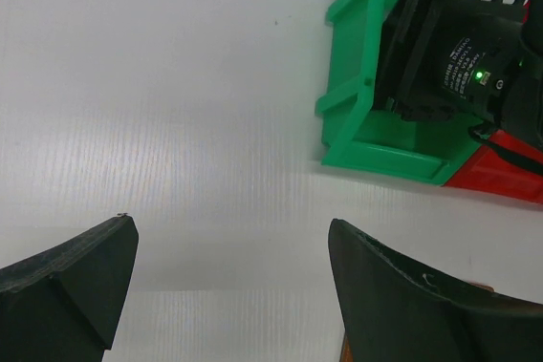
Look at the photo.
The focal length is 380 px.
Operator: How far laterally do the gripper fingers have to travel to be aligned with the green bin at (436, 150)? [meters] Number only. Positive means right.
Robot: 0.177
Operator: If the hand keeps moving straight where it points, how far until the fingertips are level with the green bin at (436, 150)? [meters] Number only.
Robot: 0.153
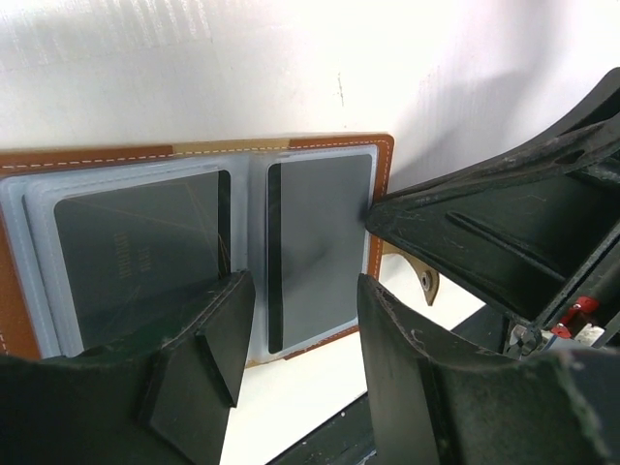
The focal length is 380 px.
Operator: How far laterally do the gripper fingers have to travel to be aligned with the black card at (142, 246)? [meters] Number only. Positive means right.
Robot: -0.051
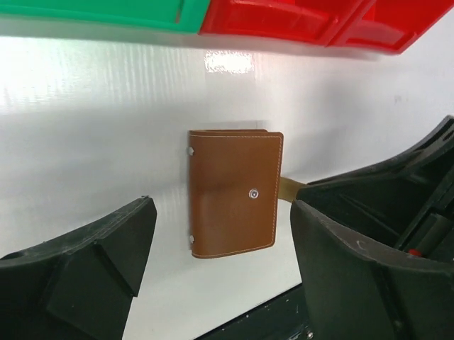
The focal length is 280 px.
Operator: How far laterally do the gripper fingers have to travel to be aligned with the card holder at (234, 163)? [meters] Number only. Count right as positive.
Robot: 0.007
